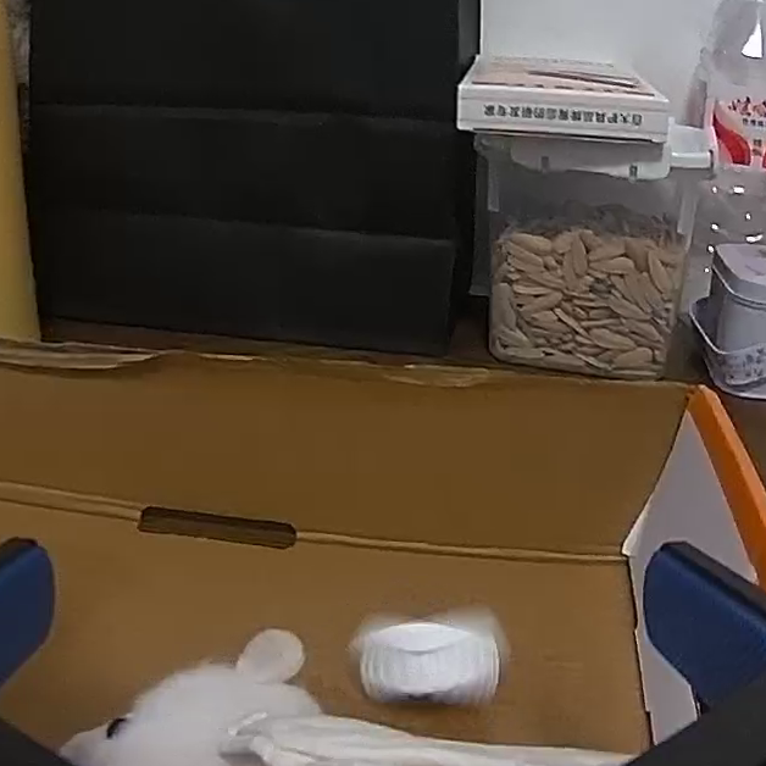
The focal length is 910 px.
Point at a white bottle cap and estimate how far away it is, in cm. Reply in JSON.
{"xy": [431, 656], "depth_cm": 23.6}
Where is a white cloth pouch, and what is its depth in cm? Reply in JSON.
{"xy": [425, 760], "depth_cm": 12.8}
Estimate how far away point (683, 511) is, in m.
0.26
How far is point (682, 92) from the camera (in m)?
0.52
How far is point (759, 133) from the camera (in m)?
0.47
